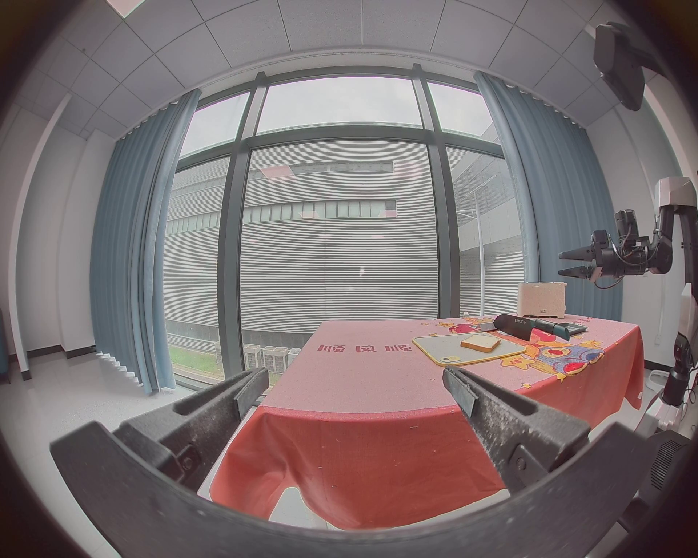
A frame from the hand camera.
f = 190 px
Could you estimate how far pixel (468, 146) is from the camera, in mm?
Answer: 1159 mm
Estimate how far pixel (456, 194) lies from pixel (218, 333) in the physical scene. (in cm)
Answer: 196.0 cm
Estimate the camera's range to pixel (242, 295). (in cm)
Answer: 123.1 cm
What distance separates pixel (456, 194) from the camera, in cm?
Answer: 117.0 cm
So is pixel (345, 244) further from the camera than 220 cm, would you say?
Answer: no
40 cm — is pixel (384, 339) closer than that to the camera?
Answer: no
